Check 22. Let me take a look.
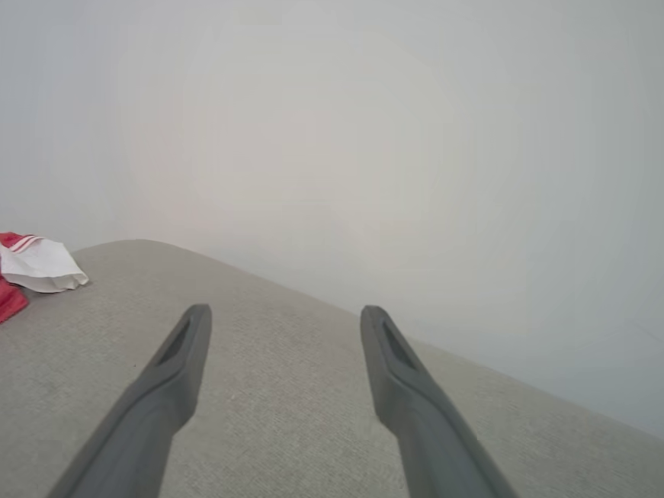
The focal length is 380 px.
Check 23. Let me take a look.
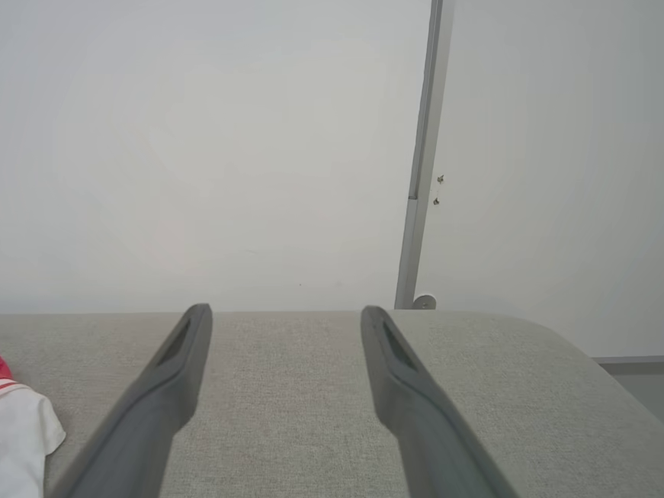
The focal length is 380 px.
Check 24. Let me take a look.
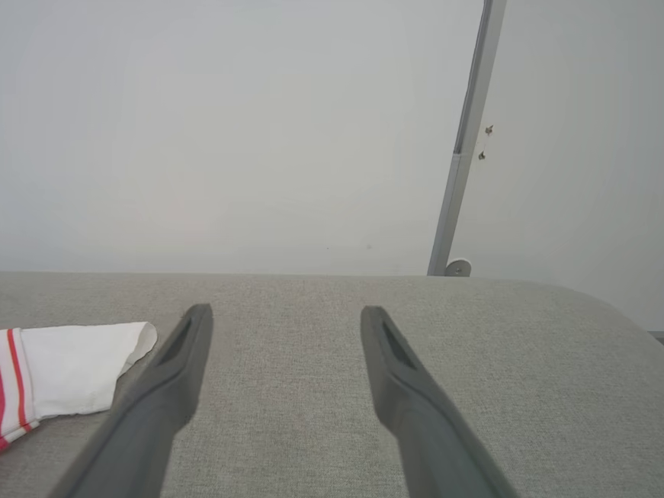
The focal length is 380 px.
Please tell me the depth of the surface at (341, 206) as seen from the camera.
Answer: 562 mm
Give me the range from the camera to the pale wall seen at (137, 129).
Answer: 471 mm
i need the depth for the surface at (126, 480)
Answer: 60 mm
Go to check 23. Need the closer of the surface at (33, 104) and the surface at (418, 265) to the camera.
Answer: the surface at (33, 104)
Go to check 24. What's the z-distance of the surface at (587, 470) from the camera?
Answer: 244 mm
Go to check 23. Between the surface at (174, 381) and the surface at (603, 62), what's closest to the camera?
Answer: the surface at (174, 381)
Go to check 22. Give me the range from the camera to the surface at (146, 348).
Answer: 330 mm
